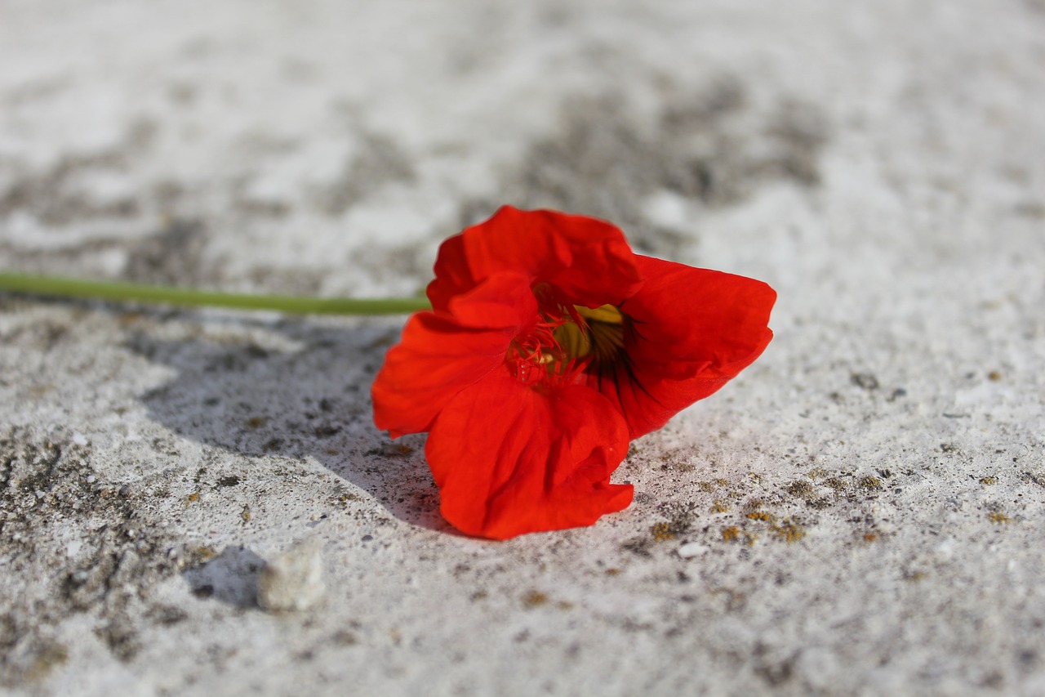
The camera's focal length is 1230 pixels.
Work out how far the spot at column 402, row 247 is from the flower petal seen at column 540, row 256. Tell me briefly. Answer: Looks like 8.4 cm.
From the camera, how far is the flower petal seen at column 540, row 256? Tell me briefly. Answer: Maybe 14.5 cm.
What depth would a depth sensor at the camera report for the flower center seen at column 566, row 345? Tell me briefly. Answer: Somewhere near 16.5 cm.
camera-to-spot at column 402, row 247 minus camera-to-small rock fragment seen at column 293, row 578? Tell me briefly. Answer: Roughly 8.7 cm.
Looking from the camera, how much further away is the spot at column 46, row 205 than the spot at column 695, row 584? Tell me briefly. Answer: 9.7 cm behind.
How much distance separates the camera from the spot at column 553, row 490? Use a full sentence. Answer: The camera is 14.7 cm from the spot at column 553, row 490.
If I drew a straight line from the flower center seen at column 566, row 345 to the small rock fragment seen at column 293, row 578, how long would it be? Tell me briefly. Answer: About 4.9 cm apart.
